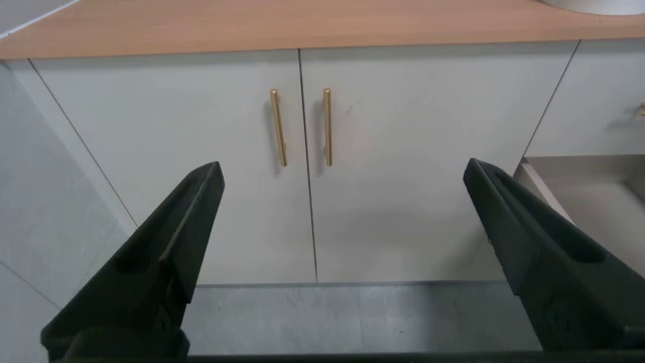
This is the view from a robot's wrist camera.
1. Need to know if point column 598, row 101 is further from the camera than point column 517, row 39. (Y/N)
Y
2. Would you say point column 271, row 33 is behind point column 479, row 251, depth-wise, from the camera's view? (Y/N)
N
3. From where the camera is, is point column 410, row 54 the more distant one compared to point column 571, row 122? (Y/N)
N
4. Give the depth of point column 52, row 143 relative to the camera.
Relative to the camera, point column 52, row 143 sits at a depth of 55.5 cm.
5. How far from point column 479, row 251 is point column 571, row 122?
The distance from point column 571, row 122 to point column 479, row 251 is 37.7 cm.
